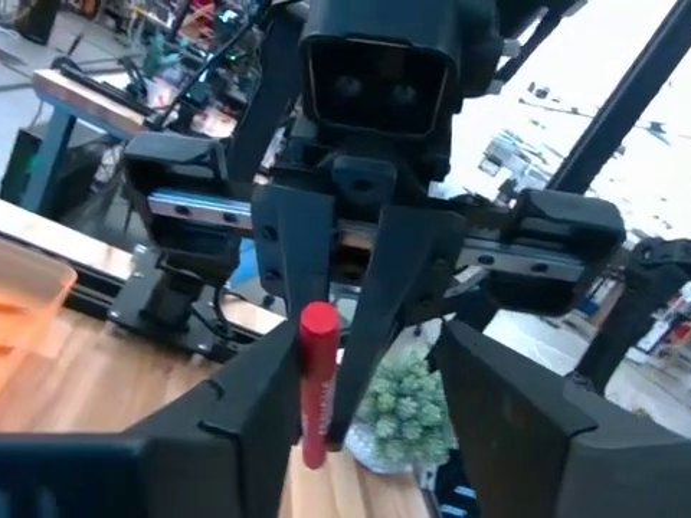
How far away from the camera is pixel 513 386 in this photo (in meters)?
0.07

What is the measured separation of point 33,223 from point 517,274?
683mm

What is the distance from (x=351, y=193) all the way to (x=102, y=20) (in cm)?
589.1

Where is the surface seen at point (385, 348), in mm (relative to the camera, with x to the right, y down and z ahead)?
(14, 31, 162)

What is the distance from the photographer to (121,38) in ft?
15.65

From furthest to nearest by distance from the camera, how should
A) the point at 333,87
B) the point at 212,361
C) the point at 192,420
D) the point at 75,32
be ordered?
1. the point at 75,32
2. the point at 212,361
3. the point at 333,87
4. the point at 192,420

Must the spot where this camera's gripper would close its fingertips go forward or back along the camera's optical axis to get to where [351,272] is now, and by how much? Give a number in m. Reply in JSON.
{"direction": "forward", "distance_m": 0.069}

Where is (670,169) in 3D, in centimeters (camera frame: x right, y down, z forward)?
(279.2, -77.4, 404.1)

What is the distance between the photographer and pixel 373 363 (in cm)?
15.4

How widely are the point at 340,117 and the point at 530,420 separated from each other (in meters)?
0.13

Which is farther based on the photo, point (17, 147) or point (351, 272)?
point (17, 147)

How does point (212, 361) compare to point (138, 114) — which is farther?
point (138, 114)

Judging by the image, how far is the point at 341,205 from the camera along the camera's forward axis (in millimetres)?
177

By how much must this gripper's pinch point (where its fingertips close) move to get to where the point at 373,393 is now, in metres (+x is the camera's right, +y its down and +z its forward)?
(0.024, 0.132, 0.415)

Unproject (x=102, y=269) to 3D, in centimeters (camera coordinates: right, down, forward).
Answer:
(-33.2, 1.5, 62.7)

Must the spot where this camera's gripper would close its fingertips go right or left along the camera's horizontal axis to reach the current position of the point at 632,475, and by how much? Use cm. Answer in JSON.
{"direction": "right", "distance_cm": 2.3}

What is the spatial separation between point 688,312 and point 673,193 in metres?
1.83

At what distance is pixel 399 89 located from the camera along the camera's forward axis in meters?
0.16

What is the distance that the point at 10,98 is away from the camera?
341.5cm

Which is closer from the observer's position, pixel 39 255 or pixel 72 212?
pixel 39 255

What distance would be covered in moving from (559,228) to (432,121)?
0.06m

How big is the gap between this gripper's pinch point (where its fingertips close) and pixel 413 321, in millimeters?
62

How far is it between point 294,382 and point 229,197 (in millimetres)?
115

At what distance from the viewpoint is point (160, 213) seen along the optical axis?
19.5 centimetres

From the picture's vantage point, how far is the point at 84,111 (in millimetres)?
1486

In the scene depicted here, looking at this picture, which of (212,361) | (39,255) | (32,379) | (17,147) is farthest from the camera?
(17,147)

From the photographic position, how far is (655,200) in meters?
4.14
